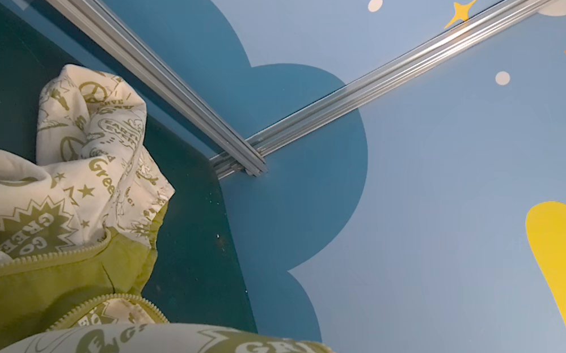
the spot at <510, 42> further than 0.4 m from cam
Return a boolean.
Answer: True
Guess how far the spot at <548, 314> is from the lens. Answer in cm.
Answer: Around 55.1 cm.
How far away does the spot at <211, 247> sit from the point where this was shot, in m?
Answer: It's about 0.657 m away.
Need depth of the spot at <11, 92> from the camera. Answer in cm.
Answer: 42.0 cm or so.
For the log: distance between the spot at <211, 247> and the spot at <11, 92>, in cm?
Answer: 33.5 cm or so.
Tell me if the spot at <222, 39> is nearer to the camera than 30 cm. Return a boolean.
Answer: False
